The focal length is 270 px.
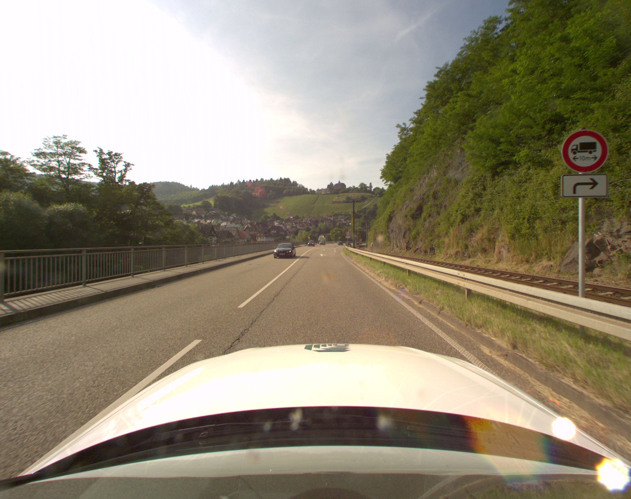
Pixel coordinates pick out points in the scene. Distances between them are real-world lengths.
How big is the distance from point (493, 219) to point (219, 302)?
17900 mm

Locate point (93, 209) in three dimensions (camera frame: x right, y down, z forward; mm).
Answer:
(-32743, -5917, 41279)

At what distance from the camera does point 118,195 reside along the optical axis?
4138cm

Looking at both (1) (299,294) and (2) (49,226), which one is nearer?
(1) (299,294)

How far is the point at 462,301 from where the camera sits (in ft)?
16.4

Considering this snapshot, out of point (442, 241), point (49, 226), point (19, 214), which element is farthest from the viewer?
point (49, 226)

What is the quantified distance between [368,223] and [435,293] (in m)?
70.0

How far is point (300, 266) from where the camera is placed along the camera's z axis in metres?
17.7

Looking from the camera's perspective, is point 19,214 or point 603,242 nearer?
point 603,242

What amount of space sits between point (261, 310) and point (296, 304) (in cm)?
88

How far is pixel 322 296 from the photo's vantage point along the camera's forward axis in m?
7.79

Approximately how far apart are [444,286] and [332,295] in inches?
118

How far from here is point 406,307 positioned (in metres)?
6.22

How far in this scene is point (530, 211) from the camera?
1485cm

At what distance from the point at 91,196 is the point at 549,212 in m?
55.3

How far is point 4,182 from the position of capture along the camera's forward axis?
117 feet

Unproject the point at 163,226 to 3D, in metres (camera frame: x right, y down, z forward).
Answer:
(-32.42, -4.99, 59.43)

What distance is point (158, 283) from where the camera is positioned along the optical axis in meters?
10.6

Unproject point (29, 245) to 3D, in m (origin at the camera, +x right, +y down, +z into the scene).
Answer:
(-30.59, -0.47, 30.32)

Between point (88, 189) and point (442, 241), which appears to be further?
point (88, 189)

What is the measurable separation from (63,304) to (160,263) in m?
6.84

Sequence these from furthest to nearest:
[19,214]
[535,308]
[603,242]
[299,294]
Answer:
[19,214]
[603,242]
[299,294]
[535,308]

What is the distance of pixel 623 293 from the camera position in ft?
24.2
